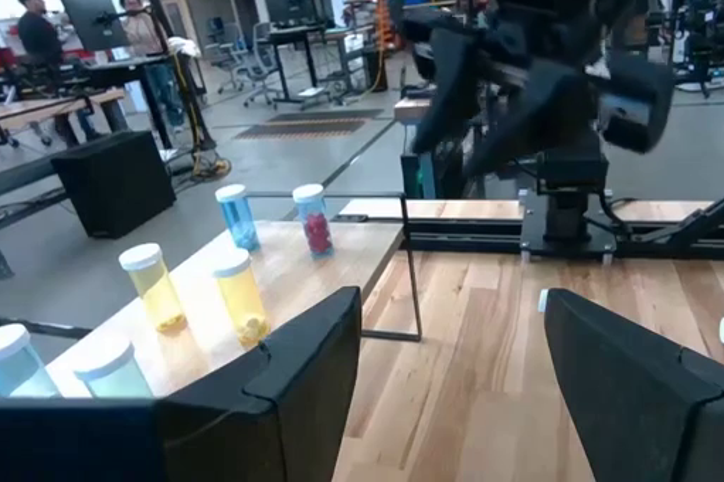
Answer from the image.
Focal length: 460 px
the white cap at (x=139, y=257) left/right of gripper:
left
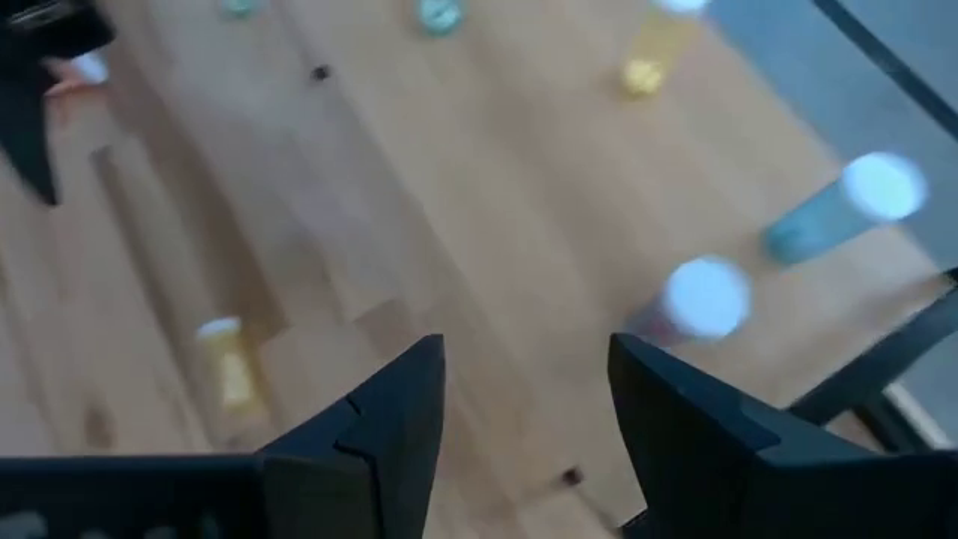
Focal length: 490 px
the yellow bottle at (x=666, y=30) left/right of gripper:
right
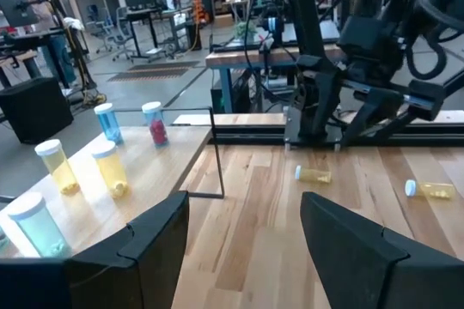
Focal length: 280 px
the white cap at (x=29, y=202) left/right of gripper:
left
